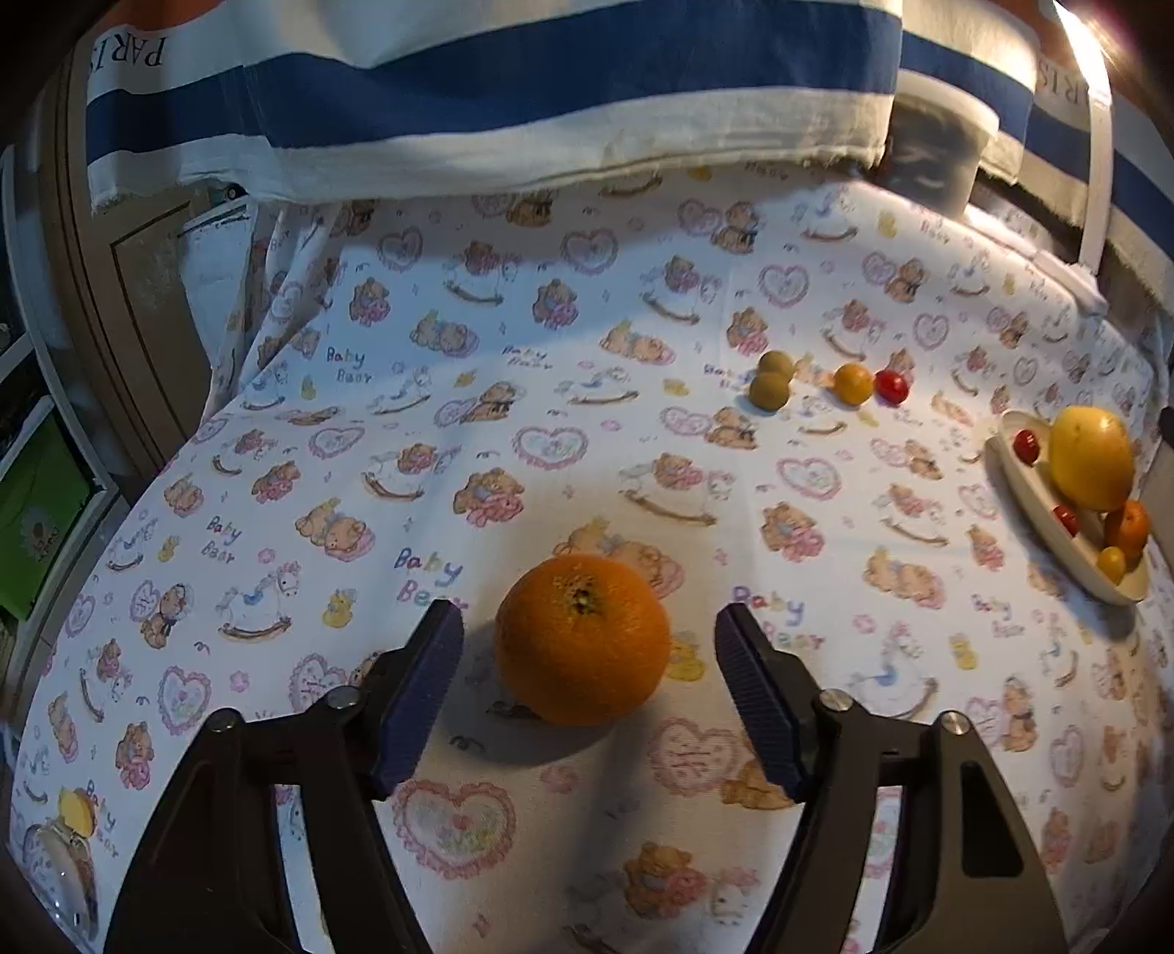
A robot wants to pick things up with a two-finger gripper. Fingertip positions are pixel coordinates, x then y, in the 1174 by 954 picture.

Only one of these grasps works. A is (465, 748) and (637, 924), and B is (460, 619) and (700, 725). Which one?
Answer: B

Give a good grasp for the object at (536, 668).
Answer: [[464, 660], [695, 668]]

